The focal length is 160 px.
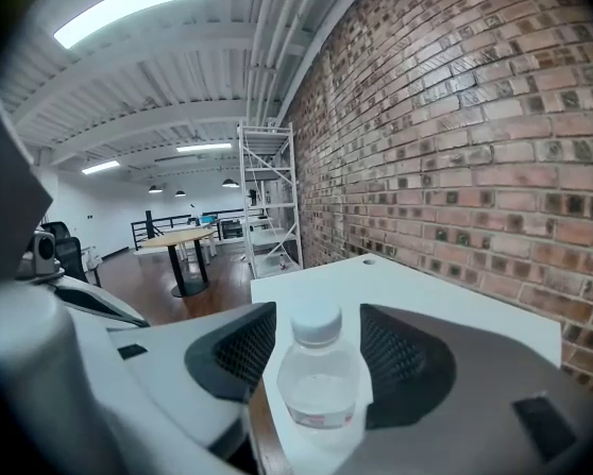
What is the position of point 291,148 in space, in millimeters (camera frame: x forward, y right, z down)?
(1695, -73, -1030)

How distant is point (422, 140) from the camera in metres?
0.403

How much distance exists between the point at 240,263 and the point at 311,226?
1.992m

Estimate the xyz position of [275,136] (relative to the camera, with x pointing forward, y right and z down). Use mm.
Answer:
(1732, -276, -1215)

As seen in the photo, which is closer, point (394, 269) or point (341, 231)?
point (394, 269)

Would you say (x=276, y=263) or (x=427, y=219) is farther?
(x=276, y=263)

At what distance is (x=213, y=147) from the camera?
302.6 cm

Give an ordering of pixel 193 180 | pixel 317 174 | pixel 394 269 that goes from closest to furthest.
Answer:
pixel 394 269
pixel 317 174
pixel 193 180

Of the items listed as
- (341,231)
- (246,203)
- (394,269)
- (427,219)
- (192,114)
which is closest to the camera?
(427,219)

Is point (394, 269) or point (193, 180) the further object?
point (193, 180)

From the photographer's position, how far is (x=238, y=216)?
189.52 inches

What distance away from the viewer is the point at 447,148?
12.75 inches

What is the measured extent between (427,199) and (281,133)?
5.870 ft

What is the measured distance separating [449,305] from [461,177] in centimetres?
37.7

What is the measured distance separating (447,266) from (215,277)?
9.057ft

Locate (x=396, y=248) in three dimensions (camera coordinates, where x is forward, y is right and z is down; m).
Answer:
(0.620, 0.438, 0.052)

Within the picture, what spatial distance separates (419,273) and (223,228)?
506.3 centimetres

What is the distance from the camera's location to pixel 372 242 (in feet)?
2.534

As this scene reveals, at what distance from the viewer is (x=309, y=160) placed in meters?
1.382

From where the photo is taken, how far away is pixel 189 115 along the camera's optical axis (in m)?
2.043

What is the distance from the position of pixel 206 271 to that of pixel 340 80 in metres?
3.161

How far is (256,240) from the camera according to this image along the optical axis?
2055mm

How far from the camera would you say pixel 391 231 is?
0.634 m
